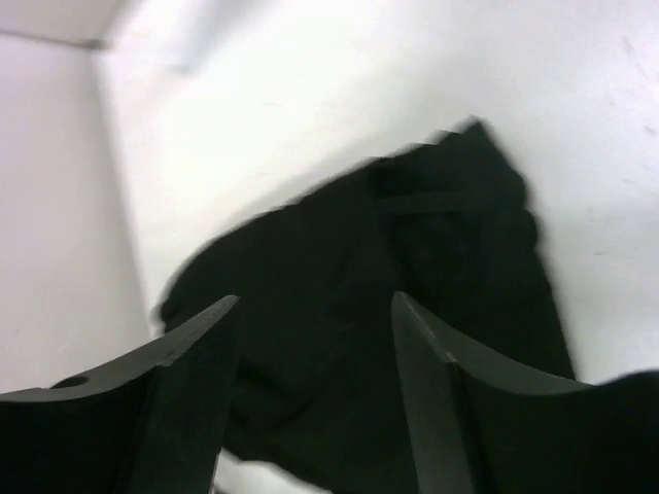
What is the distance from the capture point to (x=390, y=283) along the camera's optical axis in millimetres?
257

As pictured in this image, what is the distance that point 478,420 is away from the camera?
0.204ft

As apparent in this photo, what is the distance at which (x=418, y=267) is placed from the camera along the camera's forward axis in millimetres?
245

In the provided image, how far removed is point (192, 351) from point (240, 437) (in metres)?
0.387

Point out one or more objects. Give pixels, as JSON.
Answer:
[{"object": "trousers", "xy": [391, 310]}]

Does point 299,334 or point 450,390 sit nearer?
point 450,390

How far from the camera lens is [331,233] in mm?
287

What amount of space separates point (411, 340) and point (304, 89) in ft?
0.991

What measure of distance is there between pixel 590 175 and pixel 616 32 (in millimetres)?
70

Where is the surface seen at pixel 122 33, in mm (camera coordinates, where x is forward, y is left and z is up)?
(628, 327, 338)

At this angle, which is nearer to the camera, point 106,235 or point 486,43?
point 486,43

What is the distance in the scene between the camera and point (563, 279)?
0.770ft

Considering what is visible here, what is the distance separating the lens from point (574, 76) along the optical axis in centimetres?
21.5

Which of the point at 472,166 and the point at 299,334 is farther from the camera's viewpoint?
the point at 299,334

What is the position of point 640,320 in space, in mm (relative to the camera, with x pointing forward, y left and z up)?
(211, -163, -37)

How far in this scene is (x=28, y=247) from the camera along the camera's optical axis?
2.076 feet

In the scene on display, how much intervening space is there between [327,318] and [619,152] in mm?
211

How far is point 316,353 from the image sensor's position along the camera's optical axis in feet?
1.097
